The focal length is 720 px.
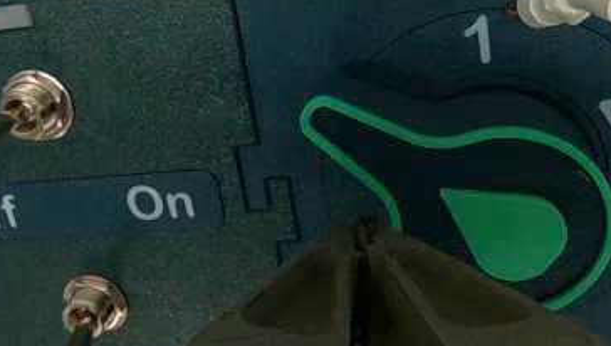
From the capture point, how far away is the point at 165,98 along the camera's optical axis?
15.8cm

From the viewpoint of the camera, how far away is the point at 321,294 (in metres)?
0.100

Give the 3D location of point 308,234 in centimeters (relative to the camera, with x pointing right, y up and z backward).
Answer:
(0.1, -1.4, -16.7)

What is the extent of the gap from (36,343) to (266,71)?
0.102 metres

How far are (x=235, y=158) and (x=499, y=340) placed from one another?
0.289ft

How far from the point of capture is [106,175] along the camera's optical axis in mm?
169

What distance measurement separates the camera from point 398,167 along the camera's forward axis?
0.135 metres

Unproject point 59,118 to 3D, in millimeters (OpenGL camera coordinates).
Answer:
(-56, 13, -162)

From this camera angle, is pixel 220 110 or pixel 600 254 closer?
pixel 600 254

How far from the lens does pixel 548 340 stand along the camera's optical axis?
0.280 feet

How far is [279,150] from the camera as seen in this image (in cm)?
15.8

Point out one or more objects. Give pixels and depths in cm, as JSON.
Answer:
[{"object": "green knob", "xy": [506, 235], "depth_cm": 13.5}]

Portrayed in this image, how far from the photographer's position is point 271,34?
14.7 centimetres

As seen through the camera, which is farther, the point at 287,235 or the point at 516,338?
the point at 287,235

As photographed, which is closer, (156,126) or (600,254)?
(600,254)

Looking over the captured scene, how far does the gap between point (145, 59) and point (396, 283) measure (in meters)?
0.080

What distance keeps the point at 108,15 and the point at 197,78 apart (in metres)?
0.023

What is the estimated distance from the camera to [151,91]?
157 mm
